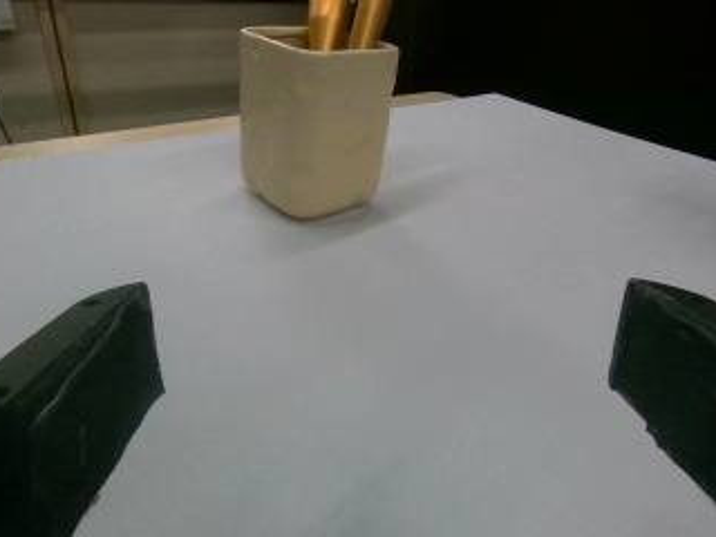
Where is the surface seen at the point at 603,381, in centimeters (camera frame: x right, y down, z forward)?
(11.6, 5.4, 23.5)

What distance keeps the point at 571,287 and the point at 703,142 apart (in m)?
0.75

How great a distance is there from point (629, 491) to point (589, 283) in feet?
0.49

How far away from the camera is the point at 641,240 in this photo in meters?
0.37

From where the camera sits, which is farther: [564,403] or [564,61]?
[564,61]

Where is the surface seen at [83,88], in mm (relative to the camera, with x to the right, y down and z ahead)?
(-767, -504, 1316)

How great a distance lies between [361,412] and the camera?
20.0 centimetres

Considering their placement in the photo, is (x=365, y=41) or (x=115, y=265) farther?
(x=365, y=41)

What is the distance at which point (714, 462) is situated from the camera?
71mm

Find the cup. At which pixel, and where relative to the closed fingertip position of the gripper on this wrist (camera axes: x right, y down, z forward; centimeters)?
[316, 119], offset (-2.9, -9.6, 17.3)

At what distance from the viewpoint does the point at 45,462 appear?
0.193 feet

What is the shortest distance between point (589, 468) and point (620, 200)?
1.007 ft

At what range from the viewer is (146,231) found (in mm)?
296

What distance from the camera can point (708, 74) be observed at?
2.721 ft

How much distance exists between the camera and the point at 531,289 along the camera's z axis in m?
0.29

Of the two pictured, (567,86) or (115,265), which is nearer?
(115,265)

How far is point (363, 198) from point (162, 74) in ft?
4.48

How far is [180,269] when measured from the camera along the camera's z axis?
26.7cm
